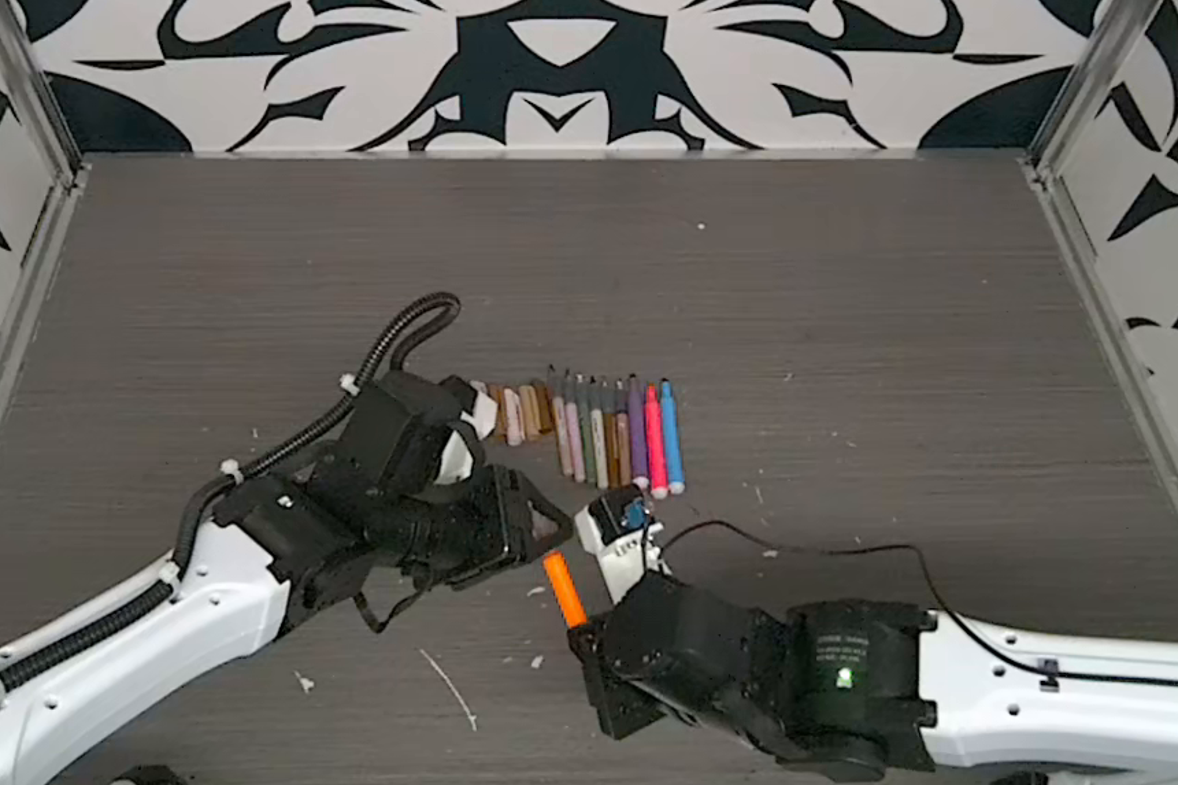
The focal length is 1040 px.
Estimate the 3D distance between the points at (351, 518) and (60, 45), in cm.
76.7
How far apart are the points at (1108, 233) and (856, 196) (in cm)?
27.3
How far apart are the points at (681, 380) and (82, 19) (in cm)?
74.7
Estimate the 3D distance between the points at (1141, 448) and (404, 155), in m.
0.86
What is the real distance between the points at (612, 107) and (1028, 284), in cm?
49.8
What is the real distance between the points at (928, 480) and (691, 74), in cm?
50.8
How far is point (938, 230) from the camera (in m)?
1.21
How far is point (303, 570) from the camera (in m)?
0.57
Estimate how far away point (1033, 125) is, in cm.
125.4
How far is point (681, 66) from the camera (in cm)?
117.8
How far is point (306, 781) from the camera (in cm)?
81.3
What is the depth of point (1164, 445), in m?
1.04
